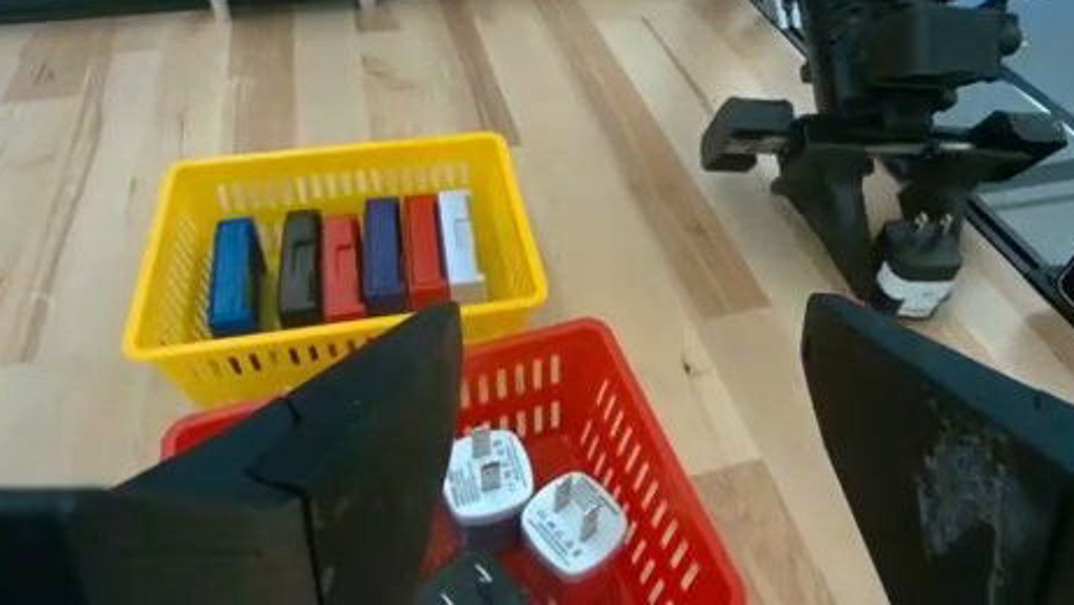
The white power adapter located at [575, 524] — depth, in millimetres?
244
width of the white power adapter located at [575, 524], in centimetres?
3.1
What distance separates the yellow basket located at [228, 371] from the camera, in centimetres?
27.6
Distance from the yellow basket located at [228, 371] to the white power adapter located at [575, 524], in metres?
0.138
